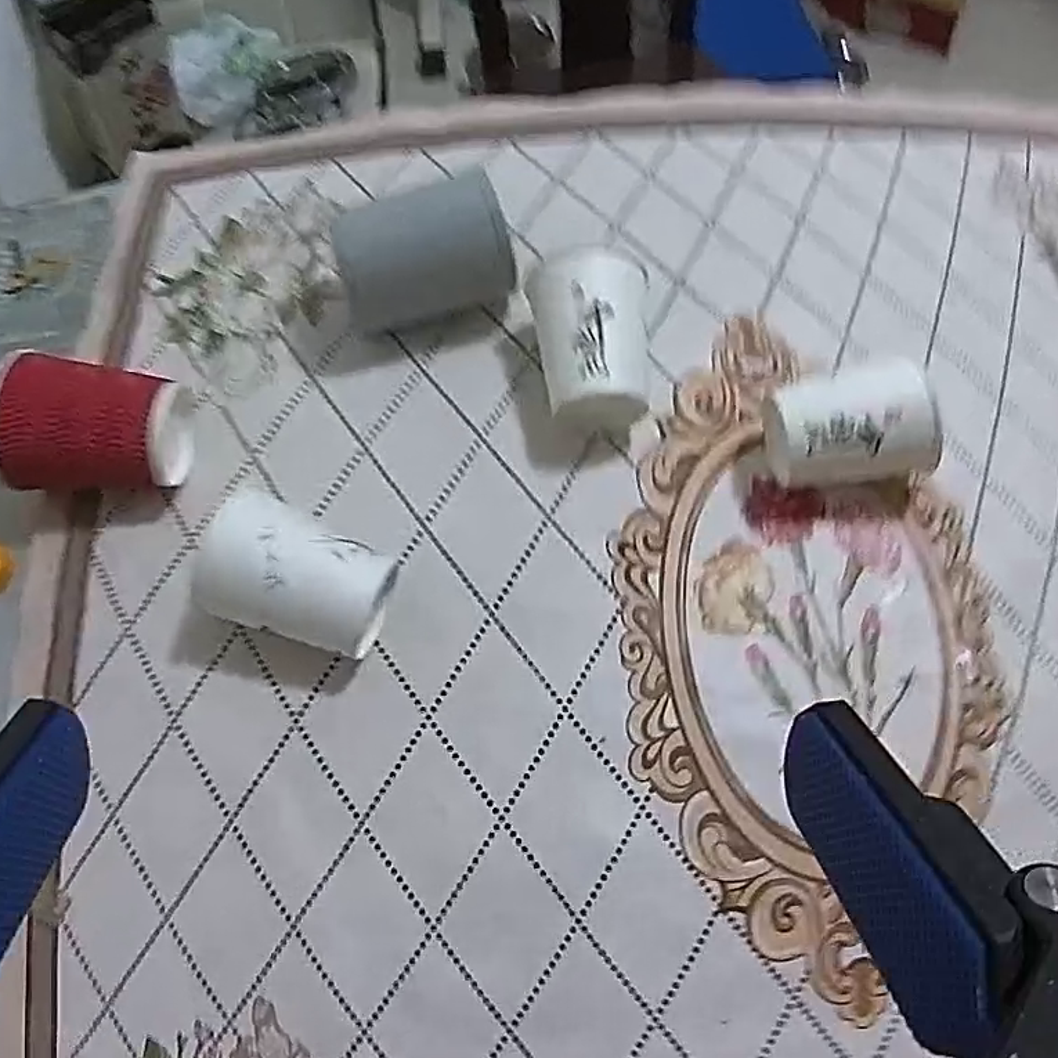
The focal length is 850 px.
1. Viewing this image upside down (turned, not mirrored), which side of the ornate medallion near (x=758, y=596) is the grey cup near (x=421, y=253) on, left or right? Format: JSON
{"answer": "right"}
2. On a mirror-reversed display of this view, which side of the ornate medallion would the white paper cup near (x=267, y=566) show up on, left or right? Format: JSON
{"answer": "right"}
